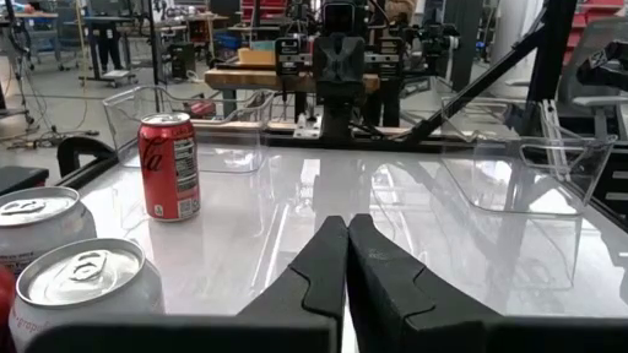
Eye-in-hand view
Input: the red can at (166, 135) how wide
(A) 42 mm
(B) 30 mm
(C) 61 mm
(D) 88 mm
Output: C
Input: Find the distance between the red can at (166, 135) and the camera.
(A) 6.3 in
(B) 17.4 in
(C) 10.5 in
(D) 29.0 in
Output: B
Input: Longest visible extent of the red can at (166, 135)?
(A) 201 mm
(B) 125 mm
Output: B
